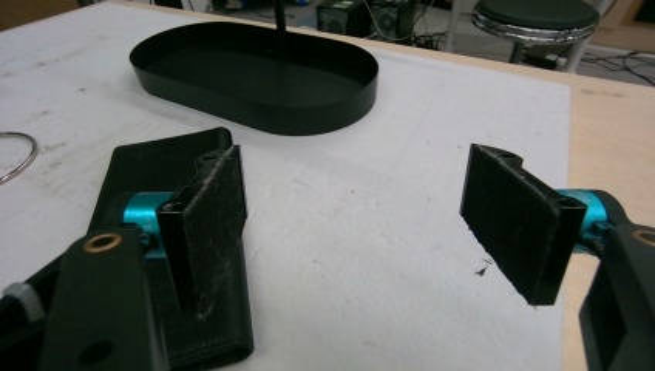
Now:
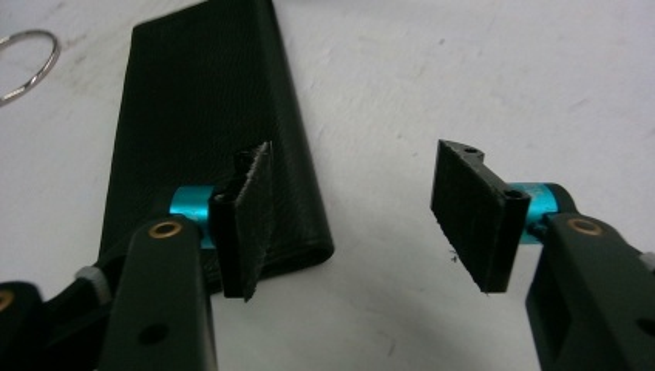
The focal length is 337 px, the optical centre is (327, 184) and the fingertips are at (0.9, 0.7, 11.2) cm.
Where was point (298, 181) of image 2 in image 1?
[233, 293]
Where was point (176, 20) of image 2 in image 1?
[153, 148]
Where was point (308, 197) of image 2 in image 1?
[239, 305]
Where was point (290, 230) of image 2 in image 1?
[222, 331]
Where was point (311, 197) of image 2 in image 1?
[241, 305]
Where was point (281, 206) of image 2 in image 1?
[217, 312]
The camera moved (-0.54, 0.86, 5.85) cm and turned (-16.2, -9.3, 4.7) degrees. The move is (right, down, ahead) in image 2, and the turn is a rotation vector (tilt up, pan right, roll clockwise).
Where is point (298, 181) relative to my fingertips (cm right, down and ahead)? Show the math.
Match in image 1: (233, 293)
Lens distortion: small
Corrected for the turn = (233, 293) rotated by (16.2, 9.3, -4.7) degrees = (298, 197)
Parallax in y = 197 - 181 = 16 px
Pixels from centre = 197 - 184 = 13 px
Depth = (focal length * move down - pixels from centre * move ahead) / parallax = (337 * 0.86 - 13 * 5.85) / 16 = (289.82 - 76.05) / 16 = 213.77 / 16 = 13.4 cm
Right of the camera = (x - centre x) * depth / focal length = (298 - 327) * 13.4 / 337 = -1.2 cm
Down from the camera = (y - centre y) * depth / focal length = (181 - 184) * 13.4 / 337 = -0.1 cm
From the fingertips = (right, down, depth) - fingertips = (-1.2, -0.1, 13.4) - (0.9, 0.7, 11.2) = (-2.1, -0.8, 2.2) cm
Would closing now pinch that exact spot? no
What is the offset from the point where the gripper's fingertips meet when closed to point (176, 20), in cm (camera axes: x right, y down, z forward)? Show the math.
Match in image 1: (153, 148)
Lens distortion: small
Corrected for the turn = (153, 148) rotated by (16.2, 9.3, -4.7) degrees = (203, 65)
Parallax in y = 65 - 20 = 45 px
Pixels from centre = 65 - 184 = -119 px
Depth = (focal length * move down - pixels from centre * move ahead) / parallax = (337 * 0.86 - (-119) * 5.85) / 45 = (289.82 - (-696.15)) / 45 = 985.97 / 45 = 21.9 cm
Right of the camera ~ -9.9 cm
Down from the camera ~ -10.8 cm
From the fingertips = (right, down, depth) - fingertips = (-9.9, -10.8, 21.9) - (0.9, 0.7, 11.2) = (-10.8, -11.5, 10.7) cm
Would closing now pinch that exact spot? no
